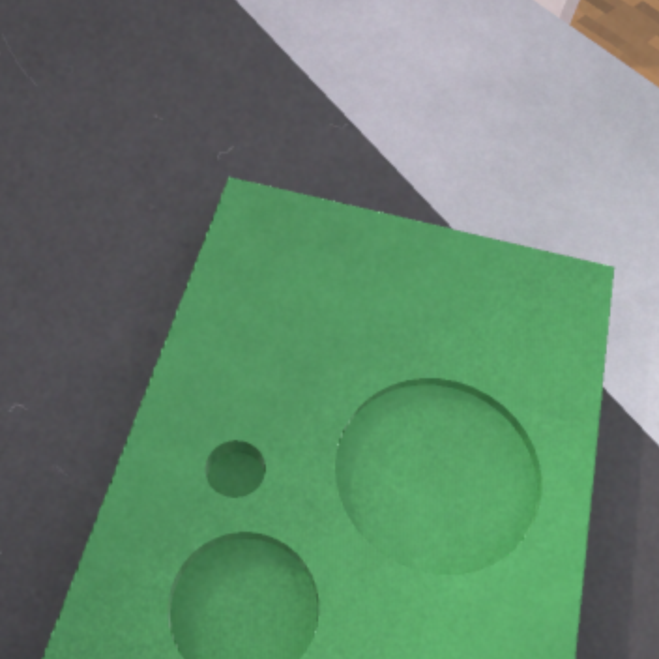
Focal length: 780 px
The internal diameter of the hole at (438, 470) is 0.049 metres.
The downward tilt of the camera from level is 60 deg.
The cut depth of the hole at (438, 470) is 0.004 metres.
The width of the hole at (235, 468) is 0.014 metres.
